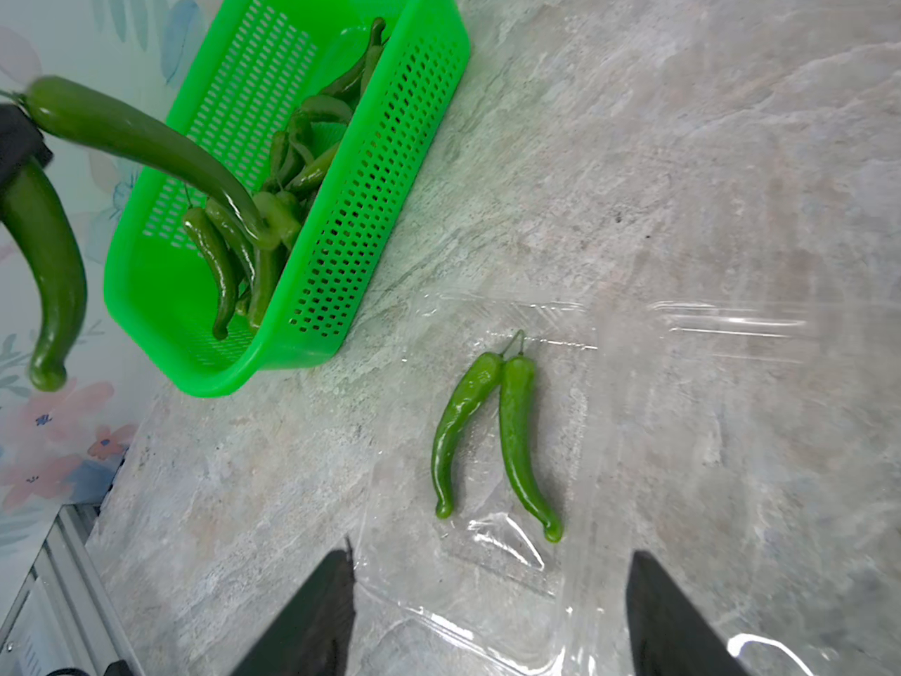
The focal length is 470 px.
Per the wrist feed, pointing the jaws at the pepper at (28,208) needs a move up.
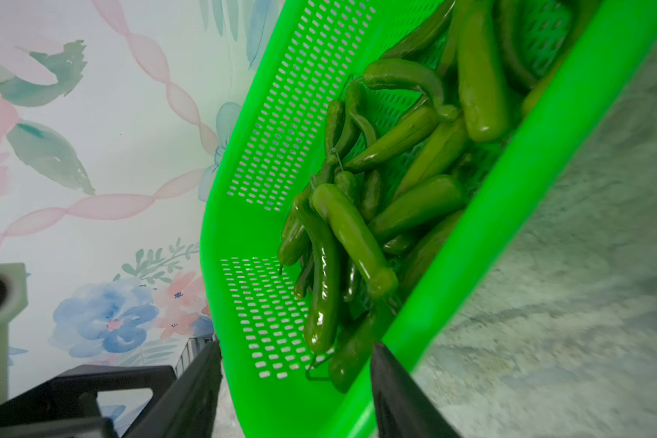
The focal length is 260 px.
Per the wrist feed, pointing the jaws at the pepper at (337,211) needs a move up.
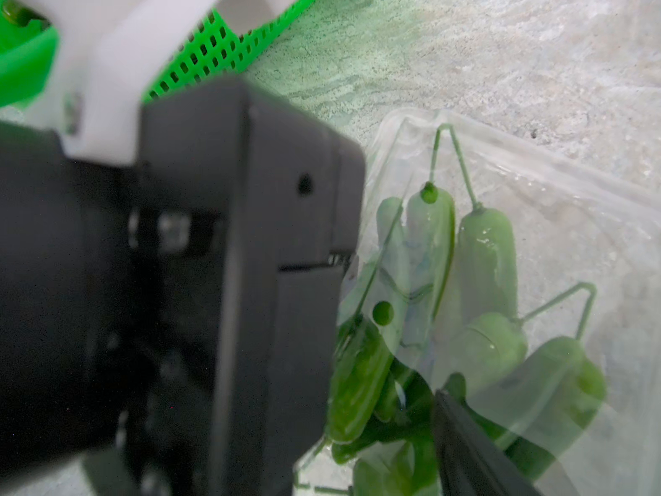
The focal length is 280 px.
Per the wrist feed, pointing the jaws at the green basket at (13,82) needs a move up.
